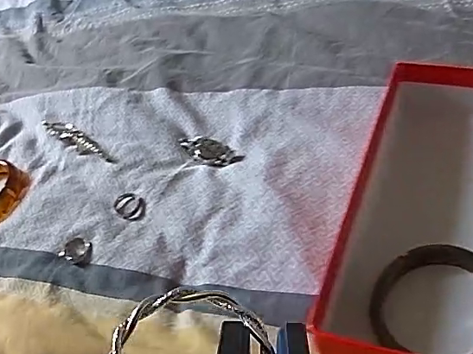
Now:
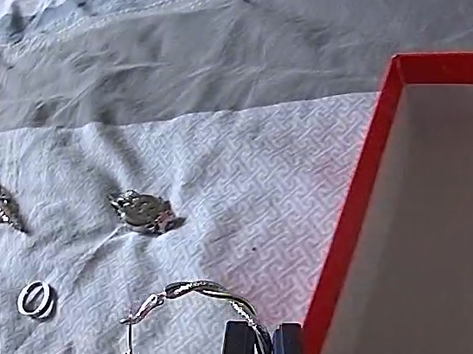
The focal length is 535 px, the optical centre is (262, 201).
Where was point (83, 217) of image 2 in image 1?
[158, 153]
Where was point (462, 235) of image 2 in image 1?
[433, 171]
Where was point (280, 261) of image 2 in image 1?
[318, 180]
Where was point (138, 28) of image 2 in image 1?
[185, 24]
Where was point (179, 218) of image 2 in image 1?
[239, 156]
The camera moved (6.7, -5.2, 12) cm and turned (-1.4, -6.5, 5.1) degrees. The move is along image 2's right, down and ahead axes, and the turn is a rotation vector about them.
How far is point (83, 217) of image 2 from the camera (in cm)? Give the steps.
Same point in image 1: (158, 153)
Lens distortion: too large to triangulate
Estimated depth ≈ 29.2 cm
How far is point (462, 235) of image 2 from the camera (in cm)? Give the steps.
Same point in image 1: (433, 171)
Lens distortion: too large to triangulate
Estimated depth ≈ 19.5 cm
